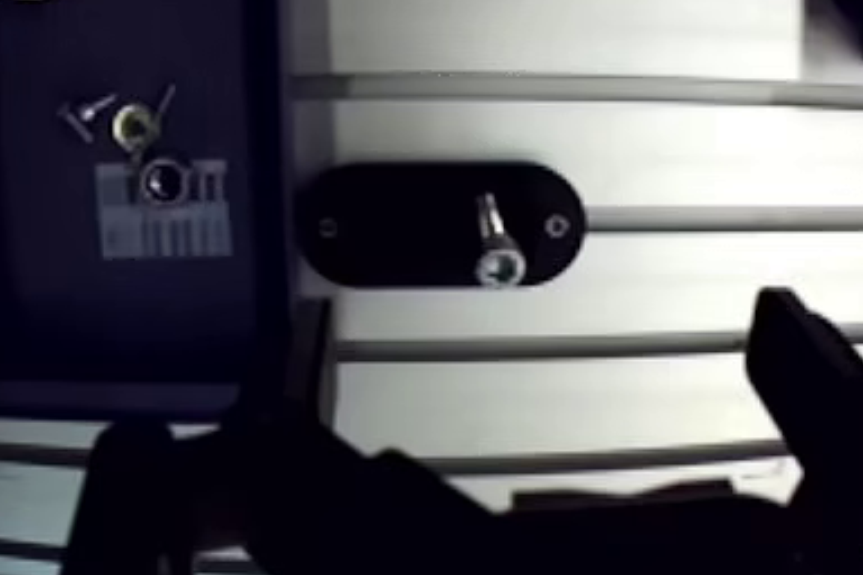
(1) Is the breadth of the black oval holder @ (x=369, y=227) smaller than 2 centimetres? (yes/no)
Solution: no
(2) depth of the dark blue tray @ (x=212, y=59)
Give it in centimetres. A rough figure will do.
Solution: 30
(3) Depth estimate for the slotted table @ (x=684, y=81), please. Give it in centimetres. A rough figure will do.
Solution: 32
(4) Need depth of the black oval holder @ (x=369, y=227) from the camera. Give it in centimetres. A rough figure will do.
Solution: 31
